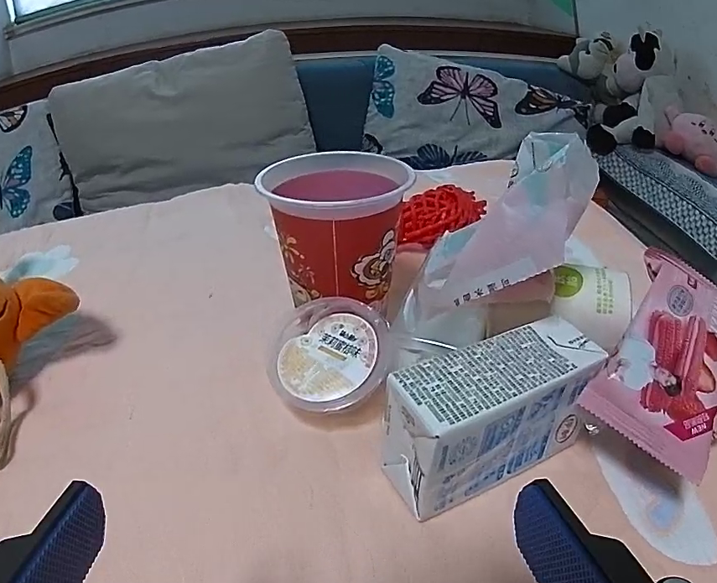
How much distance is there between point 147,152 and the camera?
108.4 centimetres

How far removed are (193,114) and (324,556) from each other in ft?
3.520

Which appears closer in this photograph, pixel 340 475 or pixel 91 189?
pixel 340 475

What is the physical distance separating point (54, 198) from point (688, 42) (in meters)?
1.710

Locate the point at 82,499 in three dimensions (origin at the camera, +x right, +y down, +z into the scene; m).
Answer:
(-0.056, 0.042, 0.088)

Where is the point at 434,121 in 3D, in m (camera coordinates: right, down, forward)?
(0.188, -0.410, 1.191)

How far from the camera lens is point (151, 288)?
40.6 cm

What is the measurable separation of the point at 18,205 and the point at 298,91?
728 millimetres

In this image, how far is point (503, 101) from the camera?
121.2cm

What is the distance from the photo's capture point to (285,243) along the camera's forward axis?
29.3 centimetres

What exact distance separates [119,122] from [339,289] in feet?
3.310

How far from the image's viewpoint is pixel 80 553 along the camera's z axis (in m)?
0.083

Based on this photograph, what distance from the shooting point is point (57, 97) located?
1.027 meters

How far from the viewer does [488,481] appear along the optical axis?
236 mm

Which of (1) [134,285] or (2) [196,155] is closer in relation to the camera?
(1) [134,285]

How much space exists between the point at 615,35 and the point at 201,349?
1.619 meters

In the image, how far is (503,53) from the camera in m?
1.549

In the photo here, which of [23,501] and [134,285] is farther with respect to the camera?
[134,285]

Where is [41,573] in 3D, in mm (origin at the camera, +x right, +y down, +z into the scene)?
(-54, 48, 67)

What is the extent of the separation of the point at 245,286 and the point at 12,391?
199mm

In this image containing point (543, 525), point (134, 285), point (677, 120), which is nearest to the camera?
point (543, 525)

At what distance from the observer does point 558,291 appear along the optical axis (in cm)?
27.0

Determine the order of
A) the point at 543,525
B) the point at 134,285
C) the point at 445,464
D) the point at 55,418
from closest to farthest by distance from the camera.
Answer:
the point at 543,525, the point at 445,464, the point at 55,418, the point at 134,285
